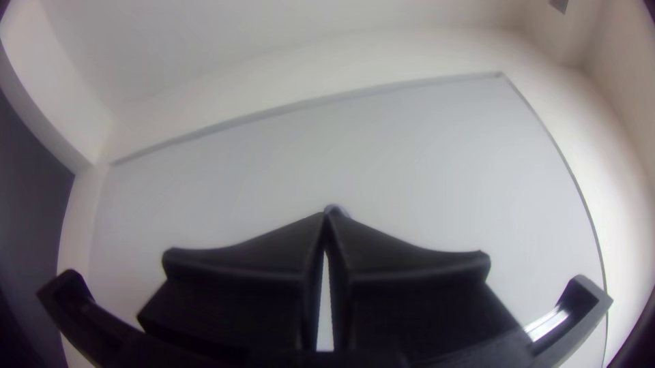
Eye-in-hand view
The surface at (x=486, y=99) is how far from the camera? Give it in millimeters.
671 mm.
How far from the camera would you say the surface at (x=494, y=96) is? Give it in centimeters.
67.4 cm.
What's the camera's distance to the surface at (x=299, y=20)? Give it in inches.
34.1 in.
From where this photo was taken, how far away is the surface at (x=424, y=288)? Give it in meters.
0.037 m.
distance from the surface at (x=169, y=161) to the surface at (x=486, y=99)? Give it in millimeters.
1149 mm.
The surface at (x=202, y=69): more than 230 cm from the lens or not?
No.
